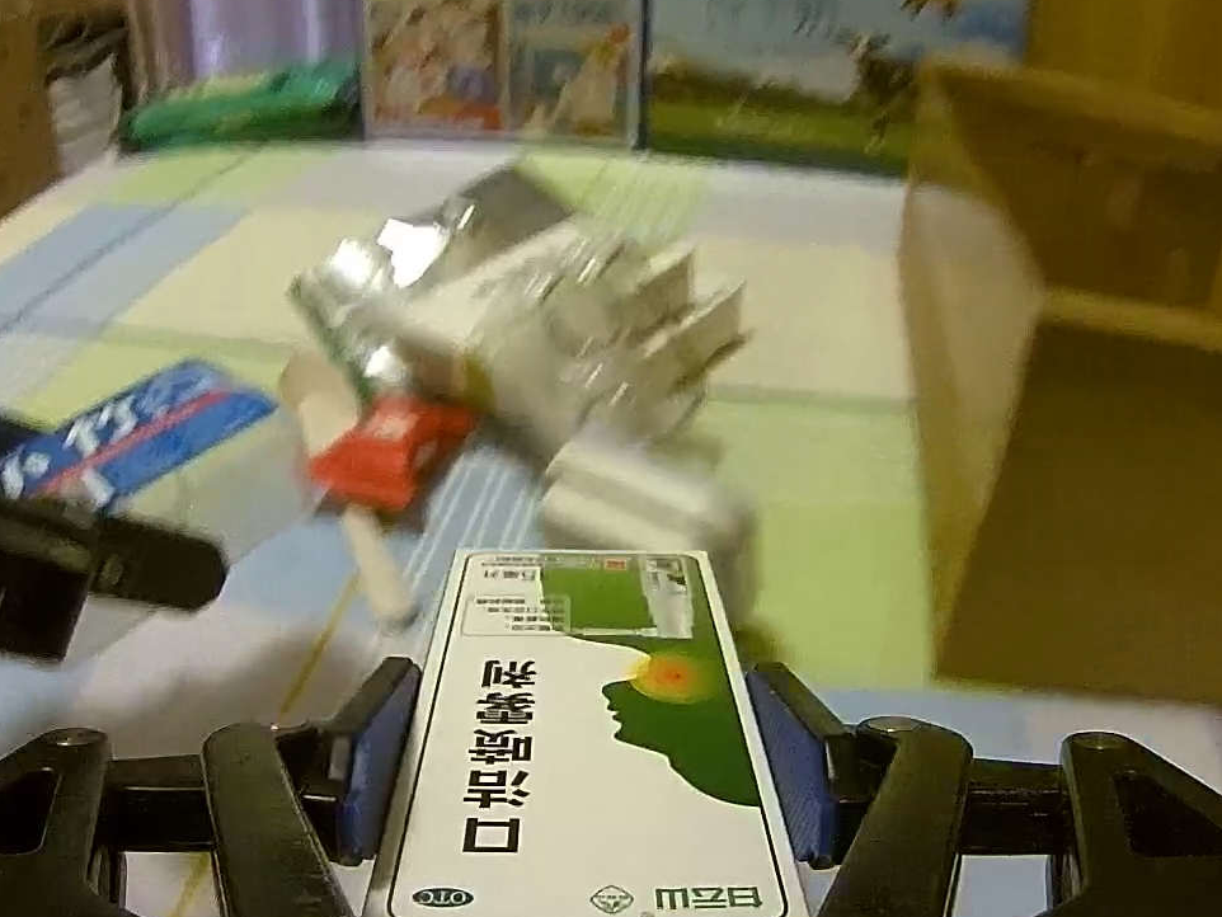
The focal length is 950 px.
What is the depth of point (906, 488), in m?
0.364
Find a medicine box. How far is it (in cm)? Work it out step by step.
Position in the image: (593, 744)
Opposite edges: (408, 747), (762, 747)
Size in pixels = 762 - 408 = 354 px
Actual size: about 4.3 cm
Depth = focal length * actual size / size in pixels = 950 * 4.3 / 354 = 11.5 cm
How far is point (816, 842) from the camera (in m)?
0.096
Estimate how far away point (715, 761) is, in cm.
10.9
